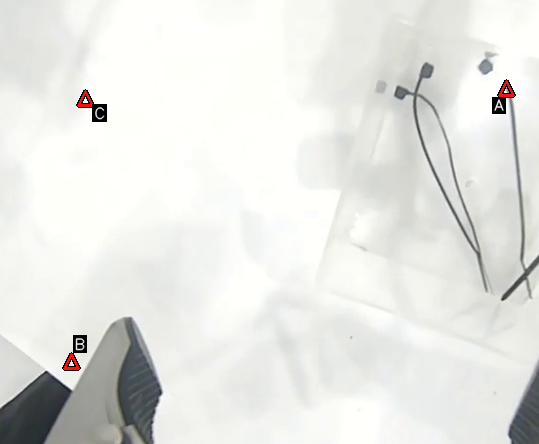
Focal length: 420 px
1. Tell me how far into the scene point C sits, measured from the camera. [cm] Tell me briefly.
Close to 22.4 cm.
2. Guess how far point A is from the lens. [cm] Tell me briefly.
Roughly 15.2 cm from the viewpoint.
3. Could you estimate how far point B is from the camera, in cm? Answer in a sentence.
It's about 28.9 cm away.
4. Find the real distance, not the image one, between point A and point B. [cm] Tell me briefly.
Somewhere around 29.4 cm.
